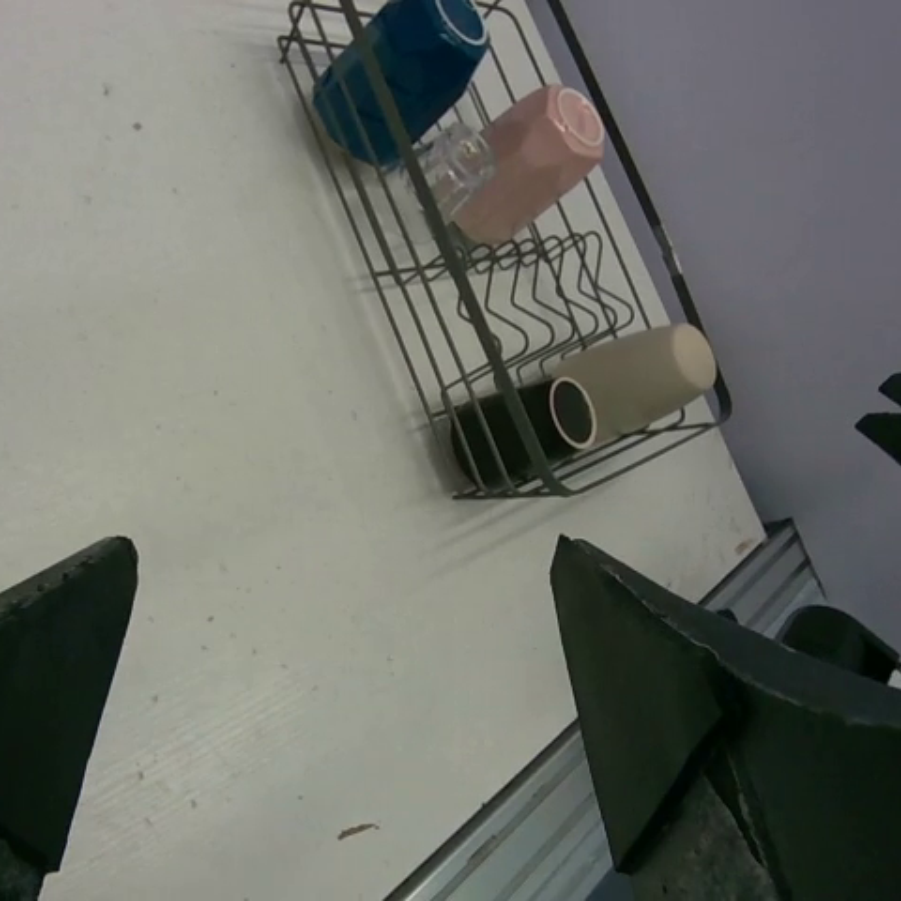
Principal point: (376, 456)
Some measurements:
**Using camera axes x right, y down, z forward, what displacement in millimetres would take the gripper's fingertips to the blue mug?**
42, -285, 314

